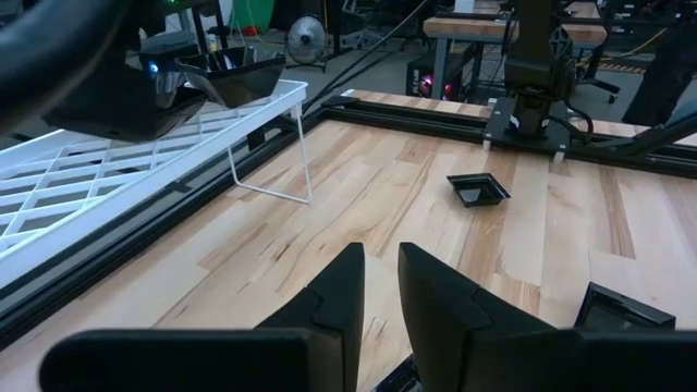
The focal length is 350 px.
Operator: i need the depth for the surface at <260, 70>
[mm]
Robot: 339
Operator: Is it the surface at <307, 117> or the surface at <214, 318> that's closer to the camera?
Robot: surface at <214, 318>
Operator: What's the depth to the surface at <410, 179>, in mm?
Robot: 511
Operator: Range to the surface at <204, 109>, in mm?
Robot: 342
Operator: Could you work out the distance between the surface at <204, 109> and the surface at <307, 117>, in mm?
Robot: 353
